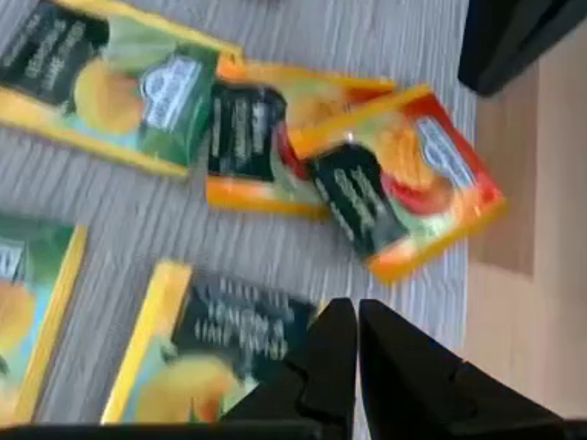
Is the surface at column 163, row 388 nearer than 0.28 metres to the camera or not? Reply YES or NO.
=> YES.
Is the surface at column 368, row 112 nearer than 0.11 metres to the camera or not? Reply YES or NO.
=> NO.
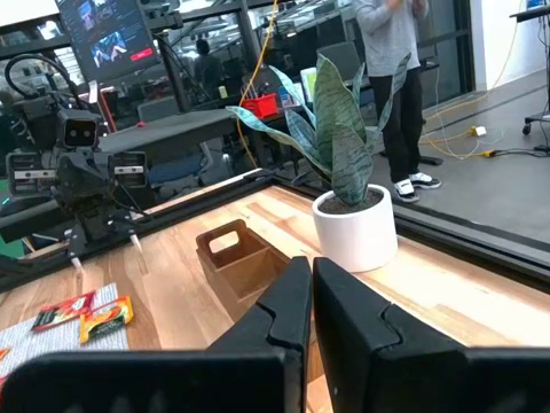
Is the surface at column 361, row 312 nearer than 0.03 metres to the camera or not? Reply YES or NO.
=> NO.
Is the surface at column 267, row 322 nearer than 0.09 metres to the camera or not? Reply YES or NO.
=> YES.
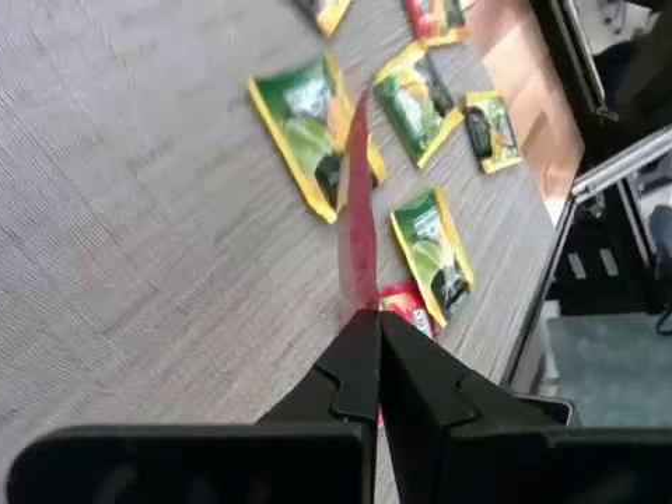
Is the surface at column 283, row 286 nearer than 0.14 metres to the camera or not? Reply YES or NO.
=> NO.
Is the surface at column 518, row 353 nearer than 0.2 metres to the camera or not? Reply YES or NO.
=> NO.
